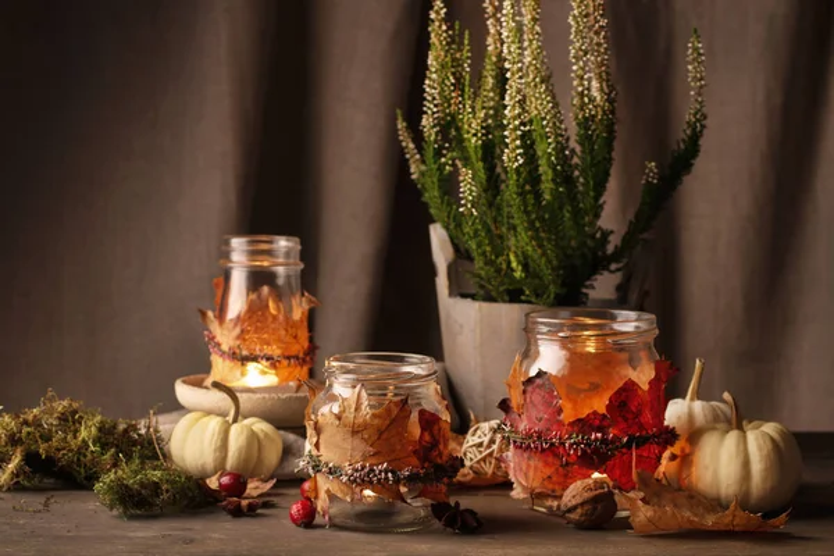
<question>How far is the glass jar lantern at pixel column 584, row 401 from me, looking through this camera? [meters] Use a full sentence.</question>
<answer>The glass jar lantern at pixel column 584, row 401 appears at a camera distance of 1.21 m.</answer>
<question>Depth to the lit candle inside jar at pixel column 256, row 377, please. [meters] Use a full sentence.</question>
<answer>Looking through the camera, the lit candle inside jar at pixel column 256, row 377 is about 1.44 m away.</answer>
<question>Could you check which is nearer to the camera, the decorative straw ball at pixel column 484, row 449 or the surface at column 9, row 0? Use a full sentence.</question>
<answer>From the camera's viewpoint, the closer of the decorative straw ball at pixel column 484, row 449 and the surface at column 9, row 0 is the decorative straw ball at pixel column 484, row 449.</answer>
